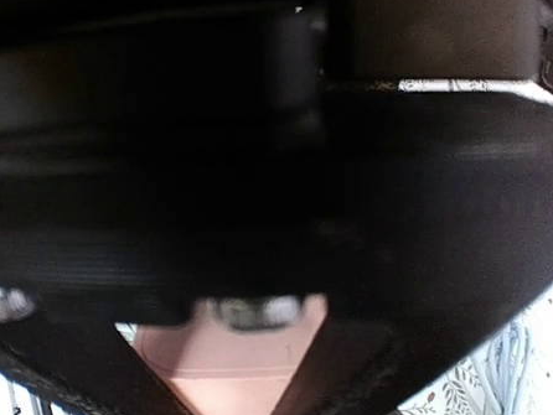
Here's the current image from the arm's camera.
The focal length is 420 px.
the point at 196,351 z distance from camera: 6.3 cm
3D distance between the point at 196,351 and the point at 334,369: 2.7 cm
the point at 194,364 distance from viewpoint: 6.1 cm
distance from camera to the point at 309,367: 5.0 cm
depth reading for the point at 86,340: 4.6 cm
